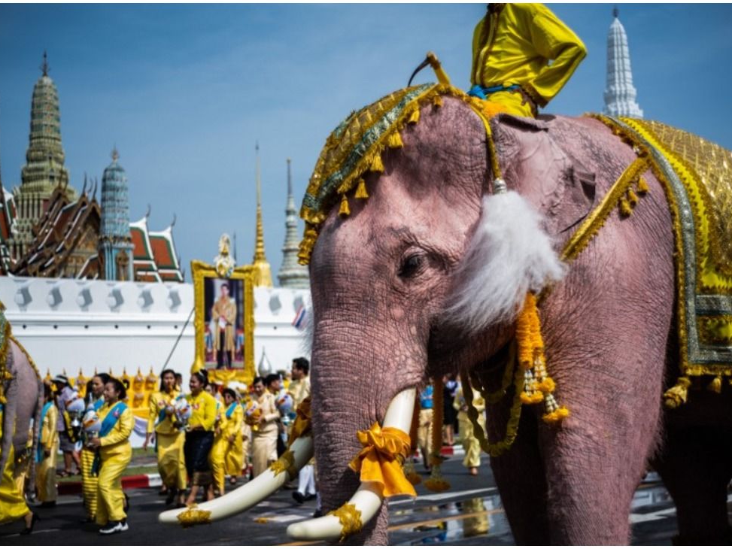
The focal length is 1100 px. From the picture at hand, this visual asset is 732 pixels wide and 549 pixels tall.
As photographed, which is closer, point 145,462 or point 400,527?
point 400,527

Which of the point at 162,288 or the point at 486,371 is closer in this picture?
the point at 486,371

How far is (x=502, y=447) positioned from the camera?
11.7 ft

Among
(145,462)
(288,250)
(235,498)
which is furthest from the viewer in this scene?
(288,250)

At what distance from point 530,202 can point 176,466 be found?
10.1 m

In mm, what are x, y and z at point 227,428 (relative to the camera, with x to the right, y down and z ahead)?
(-1676, 1863, 13272)

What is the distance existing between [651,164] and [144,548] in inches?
204

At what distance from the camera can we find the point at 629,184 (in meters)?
3.51

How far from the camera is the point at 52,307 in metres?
21.4

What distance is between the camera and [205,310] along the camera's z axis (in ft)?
76.0

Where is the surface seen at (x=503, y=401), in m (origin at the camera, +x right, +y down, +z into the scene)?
(0.46, 0.42, 3.63)

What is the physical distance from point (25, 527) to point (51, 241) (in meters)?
23.8

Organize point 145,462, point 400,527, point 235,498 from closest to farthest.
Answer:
1. point 235,498
2. point 400,527
3. point 145,462

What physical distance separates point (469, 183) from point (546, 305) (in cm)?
44

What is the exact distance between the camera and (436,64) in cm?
363

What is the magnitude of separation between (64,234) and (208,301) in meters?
12.1

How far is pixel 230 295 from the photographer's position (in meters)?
23.7

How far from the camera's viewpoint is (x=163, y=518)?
3.07 metres

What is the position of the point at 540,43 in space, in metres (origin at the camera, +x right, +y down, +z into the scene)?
(0.62, -0.81, 3.86)

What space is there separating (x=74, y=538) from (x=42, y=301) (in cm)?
1174

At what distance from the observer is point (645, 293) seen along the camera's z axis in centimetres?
343

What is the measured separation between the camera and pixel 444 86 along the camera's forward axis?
3.41m

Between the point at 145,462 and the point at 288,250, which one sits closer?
the point at 145,462
